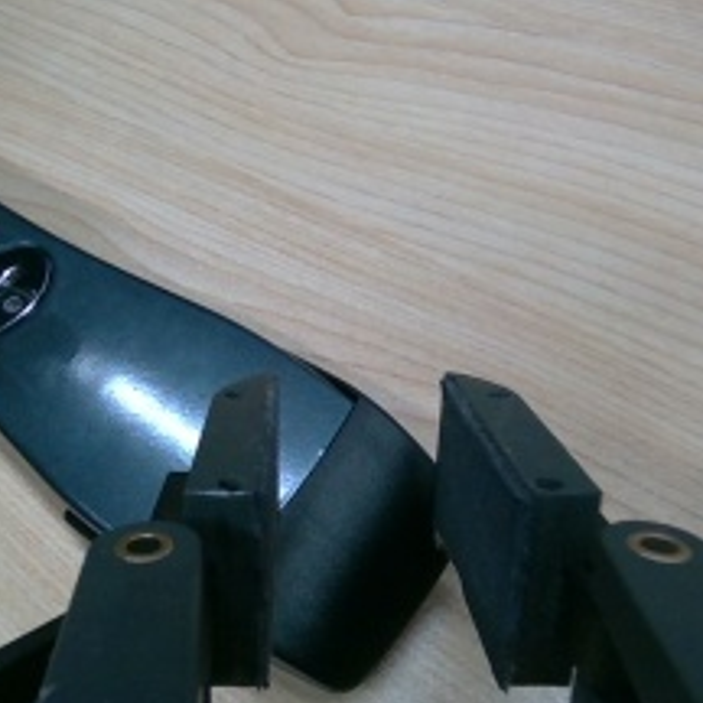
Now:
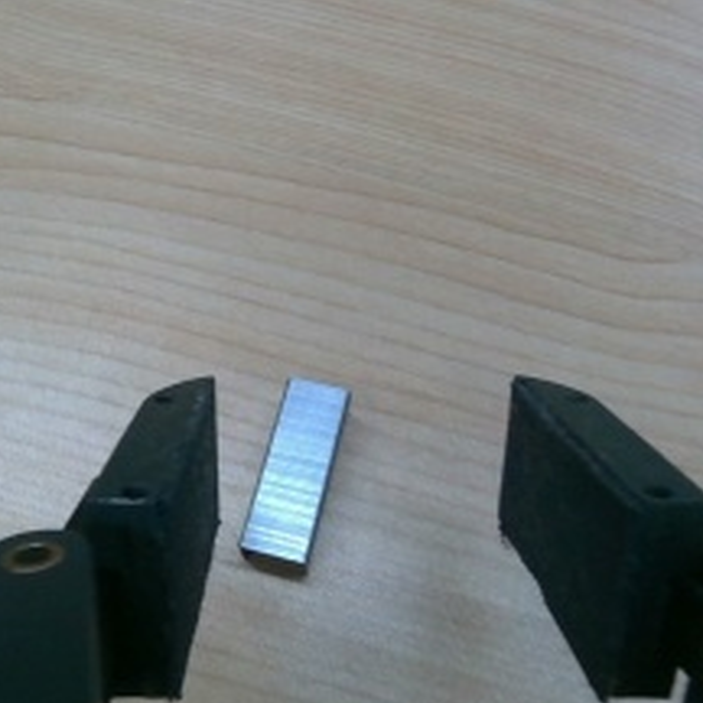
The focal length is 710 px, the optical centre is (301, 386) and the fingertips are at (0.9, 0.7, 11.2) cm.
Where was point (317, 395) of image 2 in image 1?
out of view
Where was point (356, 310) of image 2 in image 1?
out of view
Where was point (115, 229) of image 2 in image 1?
[613, 146]
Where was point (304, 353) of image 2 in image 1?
out of view
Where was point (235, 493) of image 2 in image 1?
out of view
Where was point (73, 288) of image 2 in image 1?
[569, 188]
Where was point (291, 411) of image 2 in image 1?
out of view
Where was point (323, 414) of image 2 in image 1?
out of view
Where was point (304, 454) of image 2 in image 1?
out of view
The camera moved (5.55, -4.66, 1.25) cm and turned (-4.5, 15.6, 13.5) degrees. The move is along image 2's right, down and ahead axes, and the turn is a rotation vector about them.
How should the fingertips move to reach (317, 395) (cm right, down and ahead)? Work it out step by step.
Same point in image 1: out of view, so can't triangulate
Estimated depth ≈ 13.8 cm
Right of the camera = (x - centre x) × depth / focal length = (317 - 301) × 13.8 / 710 = 0.3 cm
Down from the camera = (y - centre y) × depth / focal length = (395 - 386) × 13.8 / 710 = 0.2 cm
Offset = (right, down, depth) - fingertips = (0.3, 0.2, 13.8) - (0.9, 0.7, 11.2) = (-0.6, -0.5, 2.6) cm
Between the fingers? no
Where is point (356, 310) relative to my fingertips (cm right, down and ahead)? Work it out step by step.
Same point in image 1: out of view, so can't triangulate
Estimated depth ≈ 15.7 cm
Right of the camera = (x - centre x) × depth / focal length = (356 - 301) × 15.7 / 710 = 1.2 cm
Down from the camera = (y - centre y) × depth / focal length = (310 - 386) × 15.7 / 710 = -1.7 cm
Offset = (right, down, depth) - fingertips = (1.2, -1.7, 15.7) - (0.9, 0.7, 11.2) = (0.3, -2.4, 4.5) cm
Between the fingers? no
